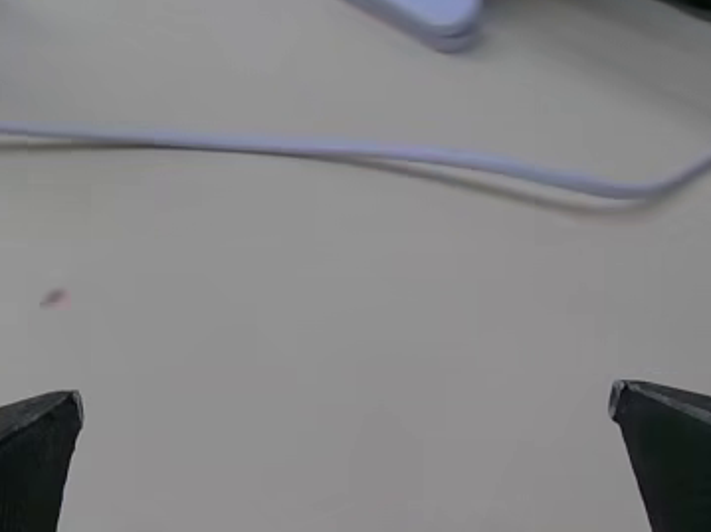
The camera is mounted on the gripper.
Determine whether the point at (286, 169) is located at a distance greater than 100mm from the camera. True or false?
true
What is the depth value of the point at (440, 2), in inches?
about 12.6in
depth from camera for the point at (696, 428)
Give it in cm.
about 8.7cm
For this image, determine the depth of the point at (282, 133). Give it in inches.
about 10.8in
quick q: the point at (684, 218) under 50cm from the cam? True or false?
true
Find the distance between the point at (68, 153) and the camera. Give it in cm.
about 25.3cm
